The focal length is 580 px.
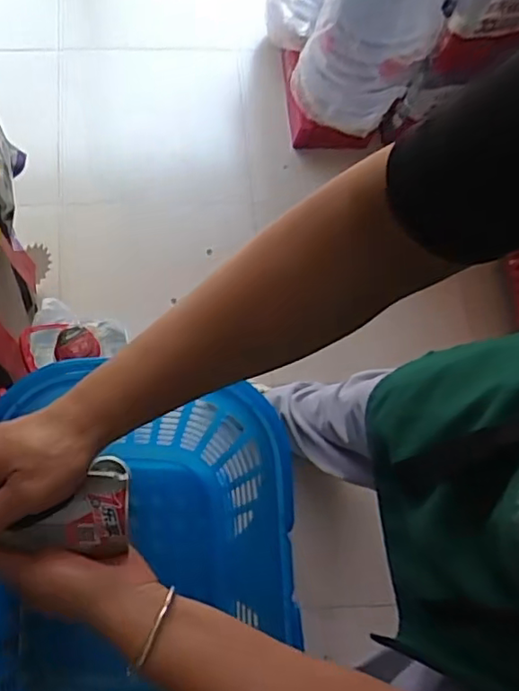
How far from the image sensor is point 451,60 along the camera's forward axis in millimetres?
1600

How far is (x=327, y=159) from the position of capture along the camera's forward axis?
1.782 metres

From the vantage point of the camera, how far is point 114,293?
57.79 inches

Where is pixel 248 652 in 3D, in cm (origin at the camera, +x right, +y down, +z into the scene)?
(-0.9, 18.1, 32.5)

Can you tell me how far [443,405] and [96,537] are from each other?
480 millimetres

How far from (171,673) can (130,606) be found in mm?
45

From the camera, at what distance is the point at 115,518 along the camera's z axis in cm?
34.6

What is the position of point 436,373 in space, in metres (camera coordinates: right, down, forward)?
(0.197, 0.044, 0.768)

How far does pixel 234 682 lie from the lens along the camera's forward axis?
0.314m

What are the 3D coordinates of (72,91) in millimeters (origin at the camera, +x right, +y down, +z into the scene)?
(-568, -725, 1723)

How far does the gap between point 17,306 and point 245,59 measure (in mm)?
1182

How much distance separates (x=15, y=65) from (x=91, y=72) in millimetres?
217

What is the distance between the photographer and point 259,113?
6.448ft

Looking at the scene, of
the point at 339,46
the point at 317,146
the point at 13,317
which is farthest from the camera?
the point at 317,146

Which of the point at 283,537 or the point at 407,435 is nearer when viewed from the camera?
the point at 283,537

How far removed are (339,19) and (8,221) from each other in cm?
102.0

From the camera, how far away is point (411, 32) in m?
1.531

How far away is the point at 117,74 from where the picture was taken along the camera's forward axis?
1.774 metres

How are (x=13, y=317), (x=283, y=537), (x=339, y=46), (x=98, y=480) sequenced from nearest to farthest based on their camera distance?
1. (x=98, y=480)
2. (x=283, y=537)
3. (x=13, y=317)
4. (x=339, y=46)

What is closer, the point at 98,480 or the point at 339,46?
the point at 98,480

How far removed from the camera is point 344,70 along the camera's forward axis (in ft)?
5.177

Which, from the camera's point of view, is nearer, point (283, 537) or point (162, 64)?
point (283, 537)

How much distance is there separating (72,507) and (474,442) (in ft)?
1.367
